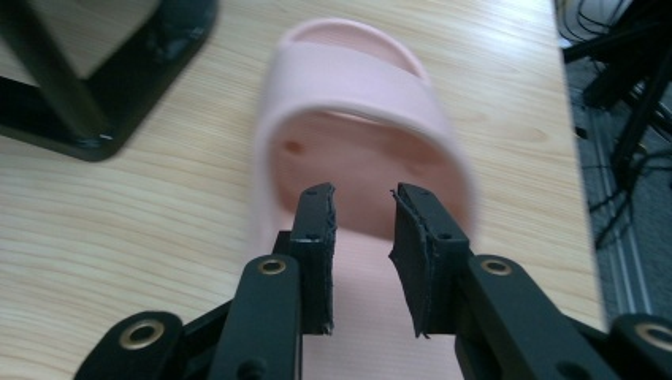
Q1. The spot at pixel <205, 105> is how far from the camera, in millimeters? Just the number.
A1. 207

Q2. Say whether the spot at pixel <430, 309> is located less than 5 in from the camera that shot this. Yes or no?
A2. Yes

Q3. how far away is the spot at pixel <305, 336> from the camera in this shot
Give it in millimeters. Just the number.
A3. 144

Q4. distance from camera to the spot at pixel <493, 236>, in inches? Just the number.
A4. 7.1

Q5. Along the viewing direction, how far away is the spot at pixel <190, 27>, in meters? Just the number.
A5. 0.229

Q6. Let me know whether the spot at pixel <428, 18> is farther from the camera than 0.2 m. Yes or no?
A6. Yes

